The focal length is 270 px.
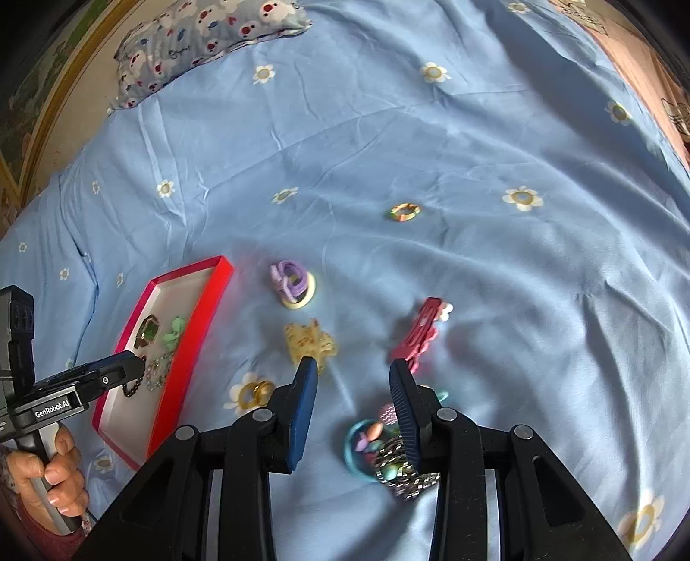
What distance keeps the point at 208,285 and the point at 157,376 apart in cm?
13.8

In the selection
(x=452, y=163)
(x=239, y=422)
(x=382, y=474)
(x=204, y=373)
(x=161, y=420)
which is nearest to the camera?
(x=239, y=422)

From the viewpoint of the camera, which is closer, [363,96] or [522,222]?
[522,222]

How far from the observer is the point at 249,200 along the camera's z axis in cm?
42.6

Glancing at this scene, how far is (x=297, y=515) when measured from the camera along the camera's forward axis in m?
0.12

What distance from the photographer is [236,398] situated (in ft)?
0.67

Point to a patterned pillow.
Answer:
(203, 39)

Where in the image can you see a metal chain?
[389, 458]

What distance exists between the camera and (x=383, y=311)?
202 mm

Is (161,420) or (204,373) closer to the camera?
(161,420)

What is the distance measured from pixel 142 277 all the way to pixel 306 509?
2.066 ft

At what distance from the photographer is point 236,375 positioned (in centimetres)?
22.2

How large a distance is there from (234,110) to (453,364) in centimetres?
56.8

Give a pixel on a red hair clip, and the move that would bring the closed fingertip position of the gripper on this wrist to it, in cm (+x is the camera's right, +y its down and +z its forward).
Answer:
(419, 330), offset (4.6, -1.3, 4.6)

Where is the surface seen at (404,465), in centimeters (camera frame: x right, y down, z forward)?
(3.0, 9.3, 12.3)

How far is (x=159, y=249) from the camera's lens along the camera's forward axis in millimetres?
497

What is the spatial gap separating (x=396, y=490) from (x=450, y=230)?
8.04 inches

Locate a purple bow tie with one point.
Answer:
(293, 282)

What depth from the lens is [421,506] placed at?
10.7 cm

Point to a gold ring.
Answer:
(257, 392)

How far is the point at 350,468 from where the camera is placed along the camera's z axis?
0.442 ft

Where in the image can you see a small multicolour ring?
(404, 211)

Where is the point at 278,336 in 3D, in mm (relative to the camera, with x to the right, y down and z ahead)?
(-65, 37, 231)
